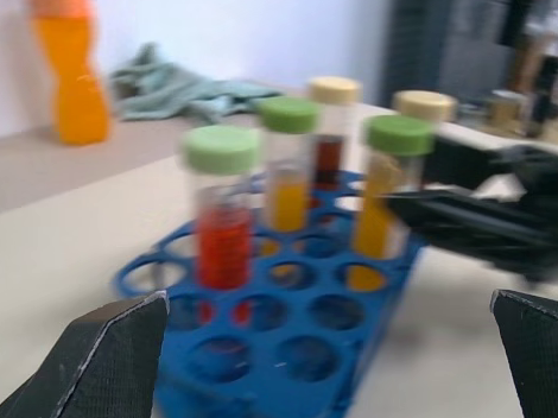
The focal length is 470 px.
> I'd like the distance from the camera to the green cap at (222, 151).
19.9 cm.
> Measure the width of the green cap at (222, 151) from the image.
3.2 cm.
